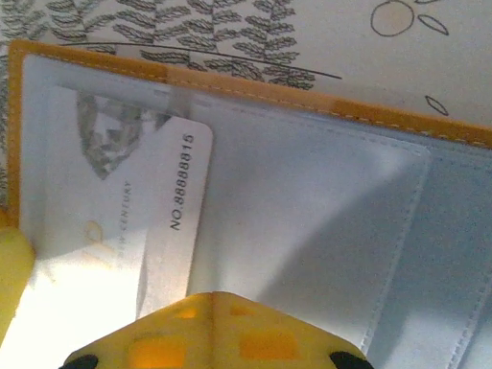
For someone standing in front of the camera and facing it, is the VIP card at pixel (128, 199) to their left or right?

right

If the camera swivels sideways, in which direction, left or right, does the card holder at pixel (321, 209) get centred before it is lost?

right

